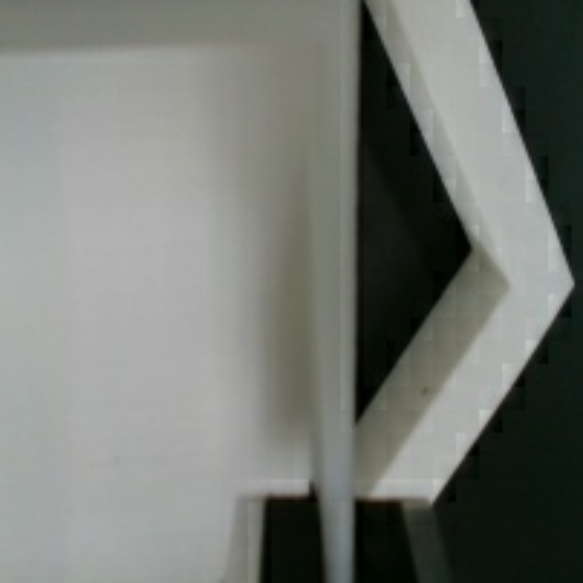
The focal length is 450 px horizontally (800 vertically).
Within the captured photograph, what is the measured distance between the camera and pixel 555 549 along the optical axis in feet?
0.758

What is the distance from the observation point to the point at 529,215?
0.169 m

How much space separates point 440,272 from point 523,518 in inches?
3.49

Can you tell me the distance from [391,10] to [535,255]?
7.7 centimetres

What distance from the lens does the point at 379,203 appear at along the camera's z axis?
18.9 centimetres

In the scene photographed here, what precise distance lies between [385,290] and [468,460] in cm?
6.6

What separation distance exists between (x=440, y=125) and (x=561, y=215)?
7.7cm

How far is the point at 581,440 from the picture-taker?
22.1cm

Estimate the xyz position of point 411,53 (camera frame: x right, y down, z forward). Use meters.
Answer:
(0.040, -0.045, 0.153)

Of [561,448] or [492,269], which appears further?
[561,448]

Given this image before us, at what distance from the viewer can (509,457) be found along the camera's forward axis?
8.57 inches

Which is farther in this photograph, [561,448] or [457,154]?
[561,448]

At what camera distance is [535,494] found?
22.4cm

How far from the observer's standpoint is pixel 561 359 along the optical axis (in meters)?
0.212

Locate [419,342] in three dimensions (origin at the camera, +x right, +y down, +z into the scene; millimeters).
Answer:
(56, 12, 198)

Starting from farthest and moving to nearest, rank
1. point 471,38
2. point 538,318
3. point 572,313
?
point 572,313, point 538,318, point 471,38

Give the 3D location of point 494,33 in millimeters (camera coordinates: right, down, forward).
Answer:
(82, -58, 182)

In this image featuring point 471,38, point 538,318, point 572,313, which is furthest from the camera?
point 572,313

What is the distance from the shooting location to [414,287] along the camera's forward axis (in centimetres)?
19.7

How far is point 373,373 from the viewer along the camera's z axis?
203mm

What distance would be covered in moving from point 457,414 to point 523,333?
3.1cm
